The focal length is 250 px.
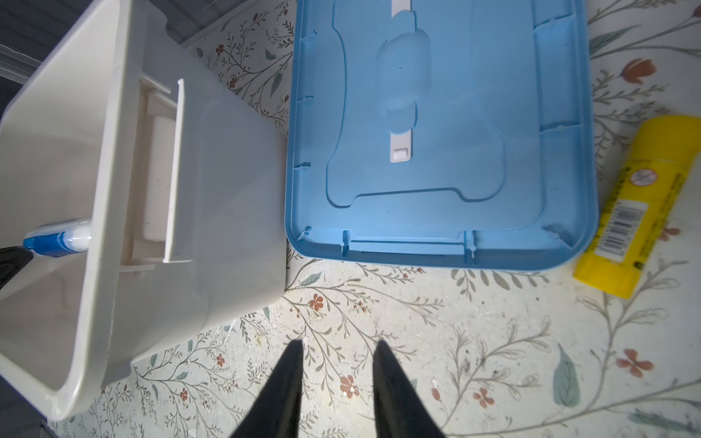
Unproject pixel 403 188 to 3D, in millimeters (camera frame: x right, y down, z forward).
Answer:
(58, -21, 219)

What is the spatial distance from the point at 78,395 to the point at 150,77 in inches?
5.98

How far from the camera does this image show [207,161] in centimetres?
18.3

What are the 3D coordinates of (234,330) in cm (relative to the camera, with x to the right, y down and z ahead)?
(-12.8, 13.5, 30.4)

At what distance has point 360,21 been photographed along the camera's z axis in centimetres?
26.1

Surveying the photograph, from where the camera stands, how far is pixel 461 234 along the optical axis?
0.192 meters

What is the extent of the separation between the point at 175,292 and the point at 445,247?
0.192 m

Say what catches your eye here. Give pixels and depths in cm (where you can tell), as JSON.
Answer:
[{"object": "blue lid", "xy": [436, 132], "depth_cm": 21.0}, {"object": "yellow tube", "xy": [630, 212]}]

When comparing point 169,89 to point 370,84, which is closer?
point 169,89

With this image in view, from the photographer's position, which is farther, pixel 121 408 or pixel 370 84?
pixel 121 408

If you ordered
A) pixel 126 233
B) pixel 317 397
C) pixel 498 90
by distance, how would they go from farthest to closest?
pixel 317 397, pixel 498 90, pixel 126 233

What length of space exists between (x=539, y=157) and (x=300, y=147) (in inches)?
8.51

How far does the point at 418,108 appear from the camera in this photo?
0.721ft

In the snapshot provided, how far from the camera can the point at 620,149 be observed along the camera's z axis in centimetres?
15.8

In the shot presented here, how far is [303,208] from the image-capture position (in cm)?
27.1

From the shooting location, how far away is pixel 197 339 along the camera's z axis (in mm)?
335

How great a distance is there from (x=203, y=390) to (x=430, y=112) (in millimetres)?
405

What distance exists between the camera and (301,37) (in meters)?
0.294
